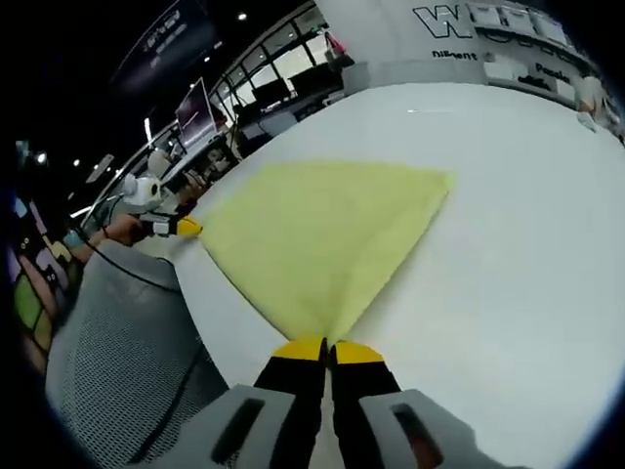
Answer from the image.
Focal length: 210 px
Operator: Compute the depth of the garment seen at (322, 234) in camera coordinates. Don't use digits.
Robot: Twenty centimetres
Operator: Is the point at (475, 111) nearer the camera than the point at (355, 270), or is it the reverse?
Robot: The point at (355, 270)
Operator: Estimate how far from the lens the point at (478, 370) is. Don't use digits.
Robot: Eight centimetres
